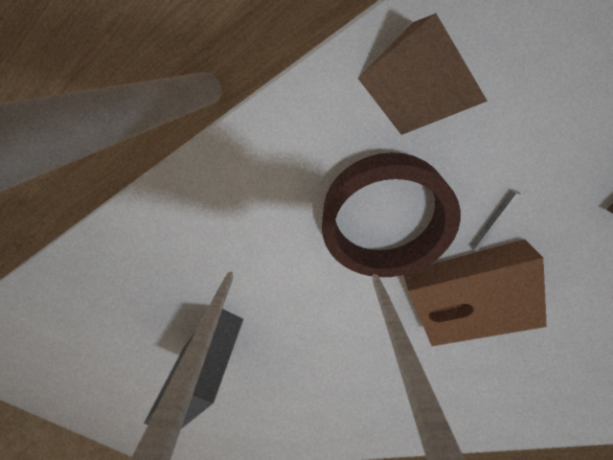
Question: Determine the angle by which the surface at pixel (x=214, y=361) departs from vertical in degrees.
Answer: 0

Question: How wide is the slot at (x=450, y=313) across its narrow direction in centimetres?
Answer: 1.9

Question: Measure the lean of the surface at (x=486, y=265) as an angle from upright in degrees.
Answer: 1

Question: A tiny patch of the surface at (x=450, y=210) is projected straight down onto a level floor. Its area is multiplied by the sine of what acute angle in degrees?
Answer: 89

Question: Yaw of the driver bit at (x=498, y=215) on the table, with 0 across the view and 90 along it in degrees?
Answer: 78

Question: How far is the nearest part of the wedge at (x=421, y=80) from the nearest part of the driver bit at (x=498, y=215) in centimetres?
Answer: 8.3

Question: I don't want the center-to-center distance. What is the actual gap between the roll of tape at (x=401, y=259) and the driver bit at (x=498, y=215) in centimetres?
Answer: 3.0

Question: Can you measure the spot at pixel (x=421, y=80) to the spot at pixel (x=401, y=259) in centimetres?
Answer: 12.7

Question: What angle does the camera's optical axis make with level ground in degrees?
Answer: 55

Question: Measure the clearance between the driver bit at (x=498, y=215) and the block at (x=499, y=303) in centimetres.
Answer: 0.6

